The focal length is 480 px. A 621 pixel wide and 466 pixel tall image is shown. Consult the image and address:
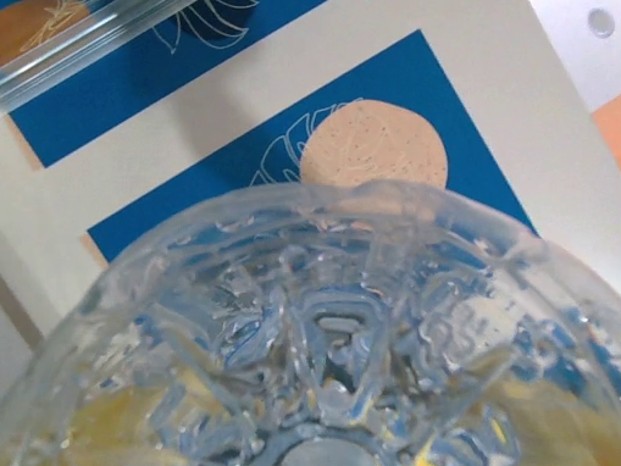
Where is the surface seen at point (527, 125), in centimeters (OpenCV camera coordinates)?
(36.0, -17.9, 78.1)

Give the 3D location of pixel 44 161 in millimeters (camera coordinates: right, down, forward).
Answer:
(-403, -108, 738)

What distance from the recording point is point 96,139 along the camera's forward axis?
74.1 cm

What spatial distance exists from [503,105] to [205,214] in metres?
0.512

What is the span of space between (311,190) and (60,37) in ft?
1.397

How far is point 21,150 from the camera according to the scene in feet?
2.412

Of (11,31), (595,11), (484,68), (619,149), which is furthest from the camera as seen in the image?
(595,11)

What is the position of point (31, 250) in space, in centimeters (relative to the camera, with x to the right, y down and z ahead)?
(-42.6, 2.7, 74.3)

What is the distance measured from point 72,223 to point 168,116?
0.725ft

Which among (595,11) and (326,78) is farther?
(595,11)

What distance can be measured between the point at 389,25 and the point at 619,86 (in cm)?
148.3

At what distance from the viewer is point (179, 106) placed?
74.6 centimetres

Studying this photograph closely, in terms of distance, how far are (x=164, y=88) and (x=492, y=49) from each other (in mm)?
529

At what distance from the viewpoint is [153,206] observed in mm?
751

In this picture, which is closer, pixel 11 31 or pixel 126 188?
pixel 11 31

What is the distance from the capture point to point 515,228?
0.769m

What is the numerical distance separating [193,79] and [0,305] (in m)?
0.424

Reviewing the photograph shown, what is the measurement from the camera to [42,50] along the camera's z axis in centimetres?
69.8

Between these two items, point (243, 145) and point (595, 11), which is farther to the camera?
point (595, 11)

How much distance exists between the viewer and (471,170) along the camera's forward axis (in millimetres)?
778

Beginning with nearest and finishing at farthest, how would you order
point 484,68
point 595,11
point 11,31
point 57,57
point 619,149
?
point 11,31 → point 57,57 → point 484,68 → point 619,149 → point 595,11

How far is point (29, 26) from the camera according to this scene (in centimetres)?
64.3

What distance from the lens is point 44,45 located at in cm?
69.7
